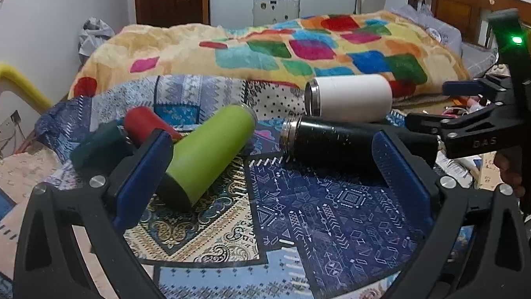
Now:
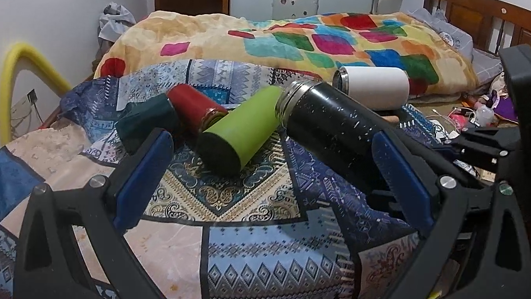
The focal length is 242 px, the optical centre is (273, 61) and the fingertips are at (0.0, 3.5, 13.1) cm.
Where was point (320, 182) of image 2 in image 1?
[284, 216]
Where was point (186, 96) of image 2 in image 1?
[143, 119]
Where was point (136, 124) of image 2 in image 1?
[89, 153]
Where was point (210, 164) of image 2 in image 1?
[162, 197]
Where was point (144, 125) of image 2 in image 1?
[97, 154]
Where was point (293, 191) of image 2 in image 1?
[252, 228]
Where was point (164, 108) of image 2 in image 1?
[113, 137]
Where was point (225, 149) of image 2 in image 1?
[172, 184]
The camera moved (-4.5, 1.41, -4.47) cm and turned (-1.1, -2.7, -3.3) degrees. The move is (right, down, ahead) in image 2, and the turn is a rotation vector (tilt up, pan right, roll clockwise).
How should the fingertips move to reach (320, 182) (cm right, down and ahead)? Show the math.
Match in image 1: (284, 216)
Lens distortion: too large to triangulate
Estimated depth ≈ 26.9 cm
Right of the camera ≈ 5.8 cm
Down from the camera ≈ 14.9 cm
From the fingertips = (right, down, depth) - fingertips = (5.8, 14.9, 26.9) - (0.0, 3.5, 13.1) = (5.8, 11.4, 13.8) cm
Would closing now pinch that exact spot? no
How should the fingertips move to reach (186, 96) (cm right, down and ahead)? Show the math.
Match in image 1: (143, 119)
Lens distortion: too large to triangulate
Estimated depth ≈ 35.3 cm
Right of the camera ≈ -13.3 cm
Down from the camera ≈ 5.3 cm
From the fingertips = (right, down, depth) - fingertips = (-13.3, 5.3, 35.3) - (0.0, 3.5, 13.1) = (-13.3, 1.8, 22.2) cm
Would closing now pinch that exact spot? no
